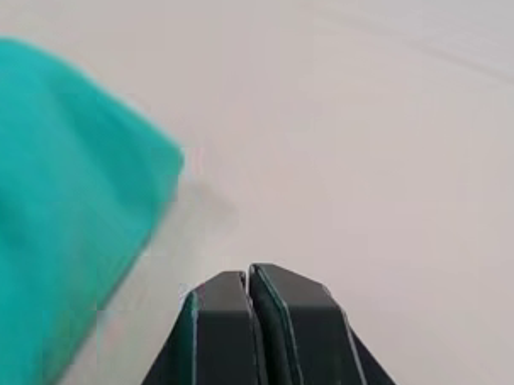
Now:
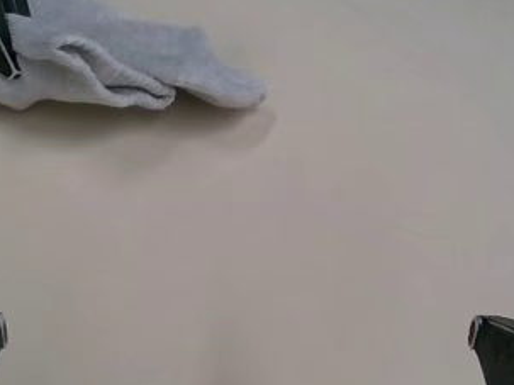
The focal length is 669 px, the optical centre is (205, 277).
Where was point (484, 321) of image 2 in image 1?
on the gripper
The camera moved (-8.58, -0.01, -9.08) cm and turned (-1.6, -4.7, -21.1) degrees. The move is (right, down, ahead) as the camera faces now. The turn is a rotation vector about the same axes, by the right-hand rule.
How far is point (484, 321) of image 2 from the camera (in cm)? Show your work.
Match in image 1: it moves with the camera, so can't triangulate
Depth by eye ≈ 10.0 cm
